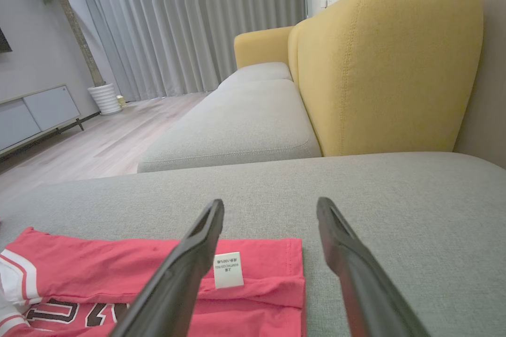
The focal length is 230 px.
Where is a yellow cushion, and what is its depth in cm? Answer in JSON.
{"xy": [388, 50], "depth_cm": 44.8}
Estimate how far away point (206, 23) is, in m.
3.178
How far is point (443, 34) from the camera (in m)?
0.425
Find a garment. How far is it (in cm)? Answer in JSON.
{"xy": [70, 274], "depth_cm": 24.8}
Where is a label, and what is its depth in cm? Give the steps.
Position in the image: (227, 262)
Edges: (225, 253), (229, 286)
Apparent size = √((229 − 225)² + (286 − 253)²) = 33 px
Real size ≈ 3.0 cm
Depth = focal length × real size ÷ apparent size = 230 × 3.0 ÷ 33 = 20.9 cm
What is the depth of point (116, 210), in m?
0.381
